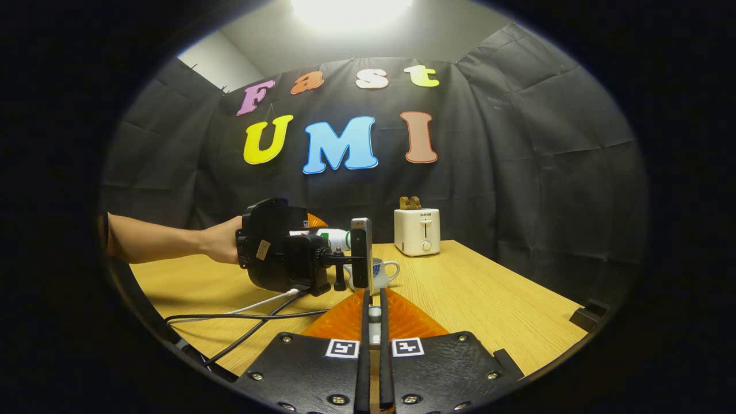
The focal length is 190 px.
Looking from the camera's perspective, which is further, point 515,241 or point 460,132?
point 460,132

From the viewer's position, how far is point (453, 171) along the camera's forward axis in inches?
29.79

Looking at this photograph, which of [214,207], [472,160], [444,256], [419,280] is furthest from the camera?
[214,207]

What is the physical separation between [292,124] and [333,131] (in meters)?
0.25

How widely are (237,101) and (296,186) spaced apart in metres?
0.98

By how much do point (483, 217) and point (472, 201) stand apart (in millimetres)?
93

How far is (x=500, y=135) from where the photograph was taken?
573 mm

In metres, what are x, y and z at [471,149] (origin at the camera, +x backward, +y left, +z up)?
(-0.697, -0.465, 0.323)

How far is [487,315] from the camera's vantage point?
16.7 centimetres

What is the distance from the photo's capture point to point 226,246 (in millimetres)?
177

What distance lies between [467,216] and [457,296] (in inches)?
21.92

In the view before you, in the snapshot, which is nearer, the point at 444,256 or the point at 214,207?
the point at 444,256

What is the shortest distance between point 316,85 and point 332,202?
83.7 centimetres

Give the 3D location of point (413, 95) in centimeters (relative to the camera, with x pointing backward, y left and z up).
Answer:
(-76.9, -23.6, 70.4)

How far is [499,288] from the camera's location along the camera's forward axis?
233mm

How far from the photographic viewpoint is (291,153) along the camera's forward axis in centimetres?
80.0

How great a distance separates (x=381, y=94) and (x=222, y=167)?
1.01 m

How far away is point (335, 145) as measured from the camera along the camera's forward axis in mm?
788

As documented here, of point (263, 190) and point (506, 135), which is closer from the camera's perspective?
point (506, 135)

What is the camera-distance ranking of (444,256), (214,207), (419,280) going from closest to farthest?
(419,280) < (444,256) < (214,207)

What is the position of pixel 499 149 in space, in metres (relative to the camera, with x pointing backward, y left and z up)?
(-0.583, -0.545, 0.294)

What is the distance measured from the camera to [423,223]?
53.2 cm

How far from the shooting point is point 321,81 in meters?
0.83
